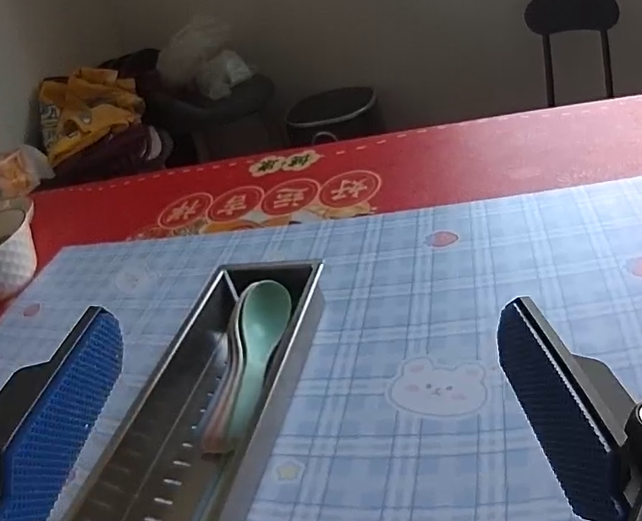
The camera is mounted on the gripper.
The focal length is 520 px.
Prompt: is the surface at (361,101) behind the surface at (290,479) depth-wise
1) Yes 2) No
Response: 1

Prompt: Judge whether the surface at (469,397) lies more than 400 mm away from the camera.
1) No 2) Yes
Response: 1

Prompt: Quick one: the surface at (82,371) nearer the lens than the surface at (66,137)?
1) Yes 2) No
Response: 1

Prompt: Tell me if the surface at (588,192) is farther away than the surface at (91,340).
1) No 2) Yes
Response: 2

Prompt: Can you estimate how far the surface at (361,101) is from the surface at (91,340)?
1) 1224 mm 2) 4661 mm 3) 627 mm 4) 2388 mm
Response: 1

